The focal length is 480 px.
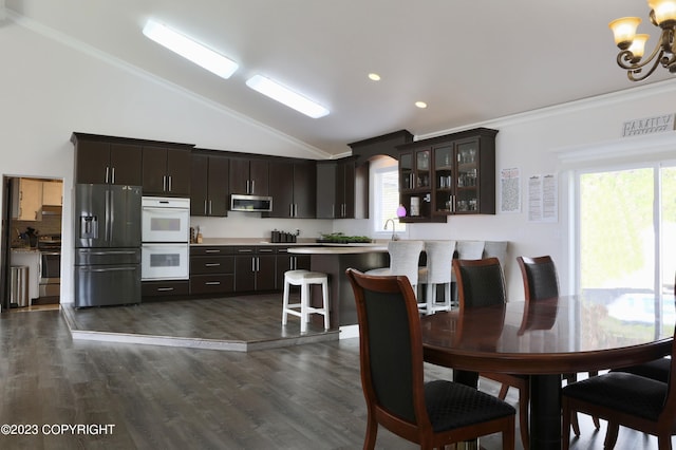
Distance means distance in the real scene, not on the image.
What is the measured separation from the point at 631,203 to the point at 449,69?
91.0 inches

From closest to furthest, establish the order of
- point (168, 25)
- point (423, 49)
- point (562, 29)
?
point (562, 29)
point (423, 49)
point (168, 25)

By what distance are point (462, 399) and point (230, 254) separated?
6.23m

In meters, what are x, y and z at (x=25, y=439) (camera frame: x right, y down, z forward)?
(-1.67, 1.15, 2.56)

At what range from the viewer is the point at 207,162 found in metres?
7.84

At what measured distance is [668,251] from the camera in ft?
14.9

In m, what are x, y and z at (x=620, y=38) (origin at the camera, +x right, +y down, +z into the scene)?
(1.51, -1.00, 2.56)

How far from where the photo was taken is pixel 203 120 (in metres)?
8.07

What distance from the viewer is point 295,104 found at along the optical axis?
710 cm

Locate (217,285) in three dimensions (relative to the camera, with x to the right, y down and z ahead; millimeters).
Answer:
(-1914, 961, 7582)

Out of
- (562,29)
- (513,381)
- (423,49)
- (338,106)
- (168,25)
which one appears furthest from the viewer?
(338,106)

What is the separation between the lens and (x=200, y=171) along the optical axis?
7.78 meters

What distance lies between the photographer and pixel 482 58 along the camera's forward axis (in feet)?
15.8

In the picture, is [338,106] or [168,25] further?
[338,106]

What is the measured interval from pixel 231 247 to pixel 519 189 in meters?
4.42

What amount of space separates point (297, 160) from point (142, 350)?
4897 millimetres

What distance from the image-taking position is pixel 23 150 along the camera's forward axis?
22.2 feet

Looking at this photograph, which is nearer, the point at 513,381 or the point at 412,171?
the point at 513,381

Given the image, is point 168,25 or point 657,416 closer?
point 657,416

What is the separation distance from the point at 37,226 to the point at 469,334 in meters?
9.24

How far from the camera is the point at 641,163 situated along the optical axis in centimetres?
471

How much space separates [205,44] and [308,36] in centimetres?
161

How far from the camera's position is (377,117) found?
6.98 meters
